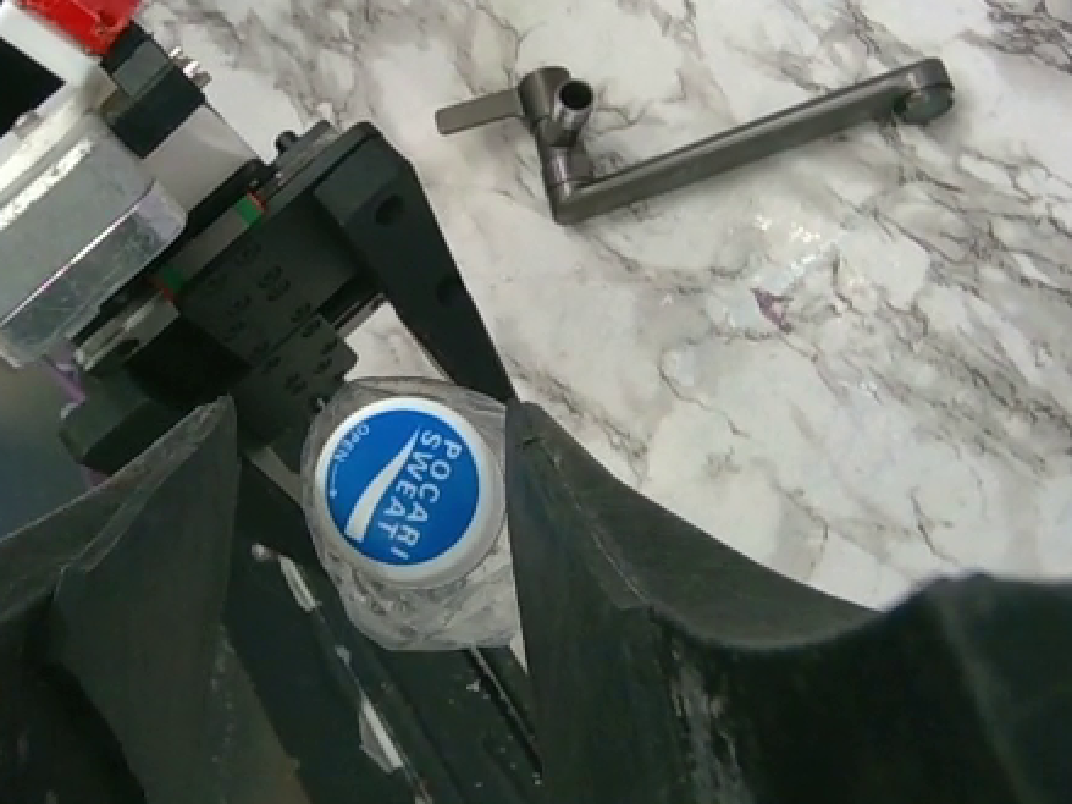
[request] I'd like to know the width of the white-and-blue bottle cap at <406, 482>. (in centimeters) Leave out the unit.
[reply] 2.9
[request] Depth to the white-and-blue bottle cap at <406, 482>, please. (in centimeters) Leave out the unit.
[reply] 14.8
